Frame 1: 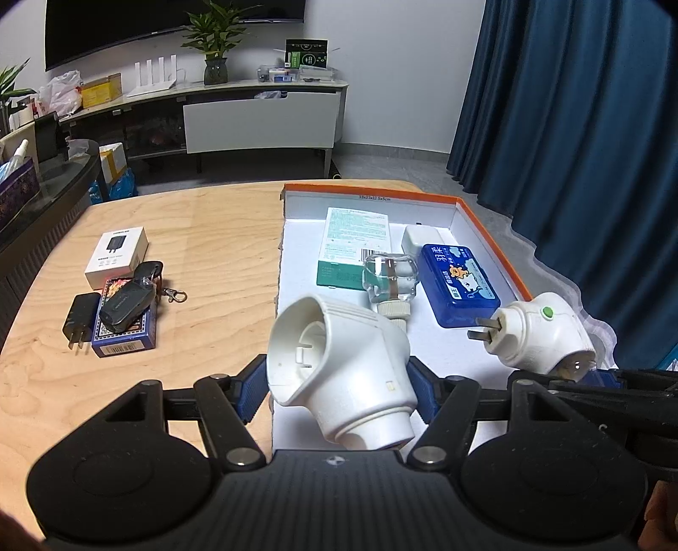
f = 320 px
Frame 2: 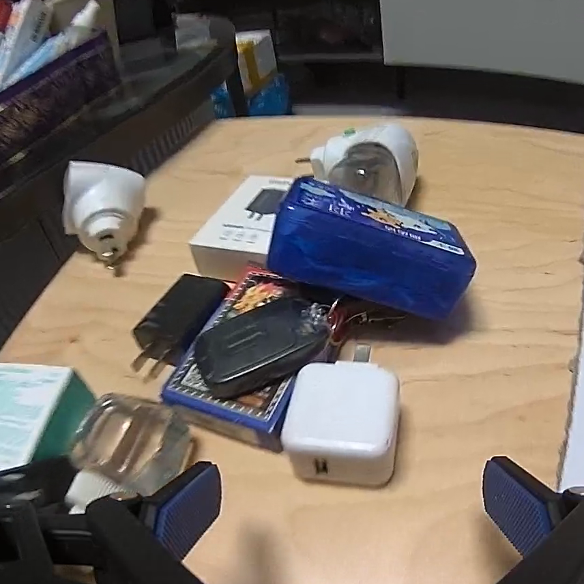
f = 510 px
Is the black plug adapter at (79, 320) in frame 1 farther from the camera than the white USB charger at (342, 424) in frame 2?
yes
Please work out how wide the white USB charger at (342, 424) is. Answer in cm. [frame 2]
4.3
